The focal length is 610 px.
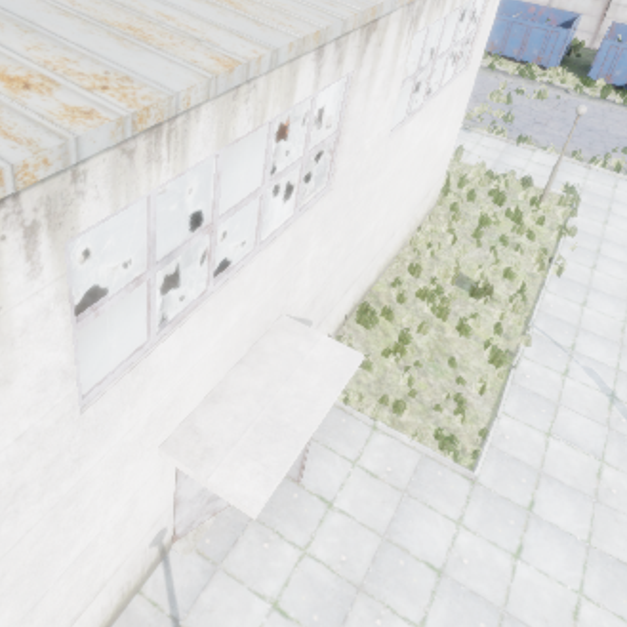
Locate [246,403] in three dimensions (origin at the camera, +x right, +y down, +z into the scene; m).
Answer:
(-0.97, 1.20, 8.82)

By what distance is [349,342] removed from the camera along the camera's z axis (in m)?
14.2

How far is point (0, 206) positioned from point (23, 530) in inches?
141

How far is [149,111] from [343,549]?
28.6 feet

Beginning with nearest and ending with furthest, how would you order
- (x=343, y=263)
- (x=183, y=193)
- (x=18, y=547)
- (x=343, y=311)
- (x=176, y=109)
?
(x=176, y=109)
(x=18, y=547)
(x=343, y=263)
(x=343, y=311)
(x=183, y=193)

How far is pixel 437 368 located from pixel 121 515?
837cm

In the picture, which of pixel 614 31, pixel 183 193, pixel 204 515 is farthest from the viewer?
pixel 614 31

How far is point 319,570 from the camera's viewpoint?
10561 mm

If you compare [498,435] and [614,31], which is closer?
[498,435]

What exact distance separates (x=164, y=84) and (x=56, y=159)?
123 cm

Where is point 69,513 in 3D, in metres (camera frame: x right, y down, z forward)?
(-2.62, 2.09, 6.68)

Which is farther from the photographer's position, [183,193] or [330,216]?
[183,193]

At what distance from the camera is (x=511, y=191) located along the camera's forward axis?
69.9ft

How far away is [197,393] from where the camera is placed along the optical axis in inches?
332

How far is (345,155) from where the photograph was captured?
31.9 feet

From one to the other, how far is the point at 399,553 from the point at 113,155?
8739 millimetres

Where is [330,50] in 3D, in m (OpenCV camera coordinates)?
(0.22, -3.37, 7.44)

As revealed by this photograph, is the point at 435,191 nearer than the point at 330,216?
No

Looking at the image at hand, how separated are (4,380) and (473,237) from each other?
52.3 feet

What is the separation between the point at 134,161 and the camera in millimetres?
4893

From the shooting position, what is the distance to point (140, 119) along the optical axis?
13.4 ft

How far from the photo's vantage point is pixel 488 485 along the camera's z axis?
40.6 feet

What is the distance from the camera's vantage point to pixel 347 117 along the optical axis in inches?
356
